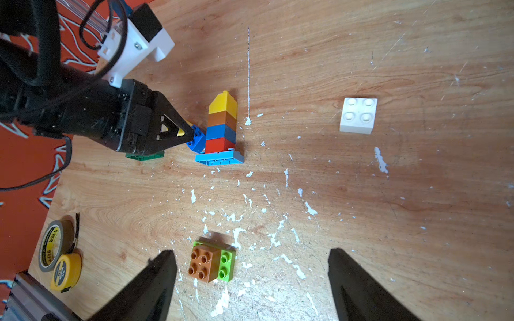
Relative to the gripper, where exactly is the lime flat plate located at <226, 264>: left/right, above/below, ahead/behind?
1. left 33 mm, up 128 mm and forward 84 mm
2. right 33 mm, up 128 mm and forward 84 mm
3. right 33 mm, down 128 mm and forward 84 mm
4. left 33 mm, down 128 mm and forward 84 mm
4
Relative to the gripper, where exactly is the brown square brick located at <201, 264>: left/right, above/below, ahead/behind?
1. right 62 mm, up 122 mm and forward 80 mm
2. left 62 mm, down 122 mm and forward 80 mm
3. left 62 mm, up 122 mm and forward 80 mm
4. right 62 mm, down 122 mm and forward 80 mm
2
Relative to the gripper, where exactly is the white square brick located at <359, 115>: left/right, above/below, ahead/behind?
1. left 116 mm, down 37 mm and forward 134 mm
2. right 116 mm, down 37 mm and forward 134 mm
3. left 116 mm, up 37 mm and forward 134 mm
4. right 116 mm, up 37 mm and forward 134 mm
4
